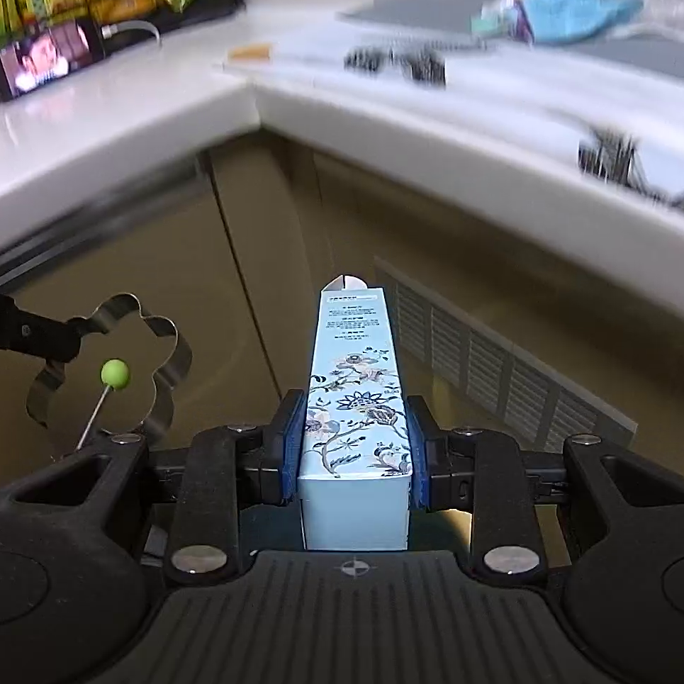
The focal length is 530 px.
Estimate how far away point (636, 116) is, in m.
0.219
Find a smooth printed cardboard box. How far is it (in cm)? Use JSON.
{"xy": [355, 395], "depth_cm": 12.7}
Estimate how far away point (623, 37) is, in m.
0.393
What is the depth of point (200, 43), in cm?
57.9
